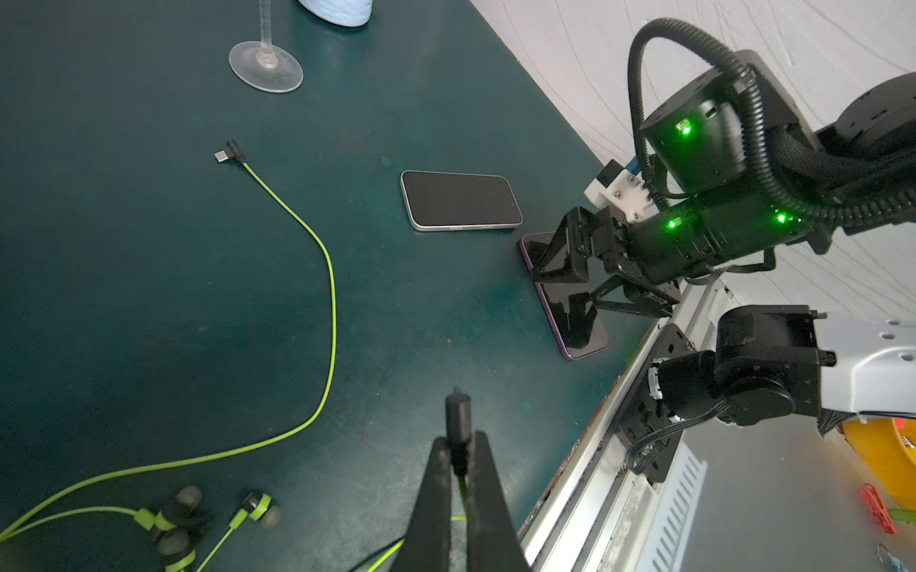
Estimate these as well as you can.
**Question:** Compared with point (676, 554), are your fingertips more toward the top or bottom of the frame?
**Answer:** top

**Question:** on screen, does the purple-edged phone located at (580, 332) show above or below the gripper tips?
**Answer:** above

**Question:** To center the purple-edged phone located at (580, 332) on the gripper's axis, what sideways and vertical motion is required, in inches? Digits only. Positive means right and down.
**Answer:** [5.7, 5.1]

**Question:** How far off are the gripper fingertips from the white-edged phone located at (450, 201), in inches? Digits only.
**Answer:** 11.9

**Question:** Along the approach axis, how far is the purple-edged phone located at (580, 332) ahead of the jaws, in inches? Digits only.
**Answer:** 9.3

